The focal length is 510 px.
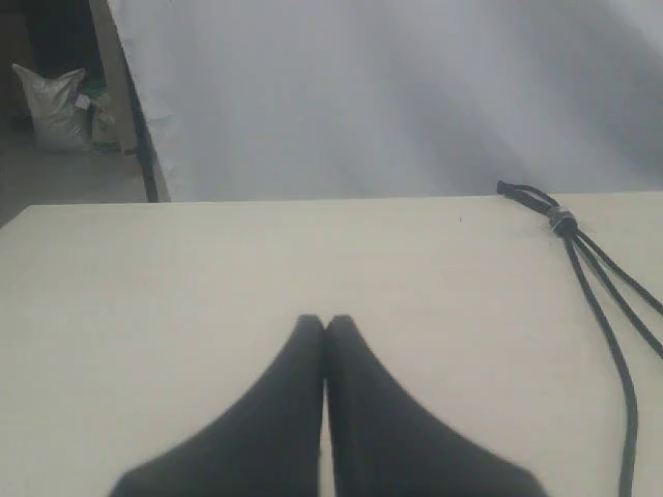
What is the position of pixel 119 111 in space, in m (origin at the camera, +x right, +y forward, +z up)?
(-0.434, 1.064, 0.237)

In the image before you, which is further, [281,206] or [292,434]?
[281,206]

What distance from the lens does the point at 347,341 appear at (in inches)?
3.91

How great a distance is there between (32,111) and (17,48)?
49.7 cm

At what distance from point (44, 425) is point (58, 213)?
0.387 metres

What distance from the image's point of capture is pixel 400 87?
92.1 cm

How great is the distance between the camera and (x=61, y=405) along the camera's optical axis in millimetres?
378

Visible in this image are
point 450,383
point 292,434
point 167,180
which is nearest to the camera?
point 292,434

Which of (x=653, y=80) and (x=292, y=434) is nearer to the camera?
(x=292, y=434)

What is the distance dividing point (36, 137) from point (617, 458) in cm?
361.7

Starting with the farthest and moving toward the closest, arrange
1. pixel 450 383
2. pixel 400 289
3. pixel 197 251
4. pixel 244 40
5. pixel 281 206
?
pixel 244 40 > pixel 281 206 > pixel 197 251 > pixel 400 289 > pixel 450 383

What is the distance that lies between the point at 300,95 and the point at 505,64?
367 mm

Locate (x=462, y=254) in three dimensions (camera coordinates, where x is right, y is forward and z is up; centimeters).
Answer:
(15.1, 57.8, -3.2)

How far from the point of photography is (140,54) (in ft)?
3.036

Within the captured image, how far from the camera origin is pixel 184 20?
89.1cm

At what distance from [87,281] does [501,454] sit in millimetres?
422

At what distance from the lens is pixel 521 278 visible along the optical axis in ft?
1.744

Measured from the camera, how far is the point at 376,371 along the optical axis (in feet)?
0.289

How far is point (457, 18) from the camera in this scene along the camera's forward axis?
88.2 cm

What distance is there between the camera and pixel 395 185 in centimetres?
98.7

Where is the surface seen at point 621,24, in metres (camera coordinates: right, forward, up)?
(0.498, 0.880, 0.344)

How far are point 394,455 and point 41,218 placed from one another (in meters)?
0.715

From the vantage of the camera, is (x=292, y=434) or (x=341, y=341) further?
(x=341, y=341)
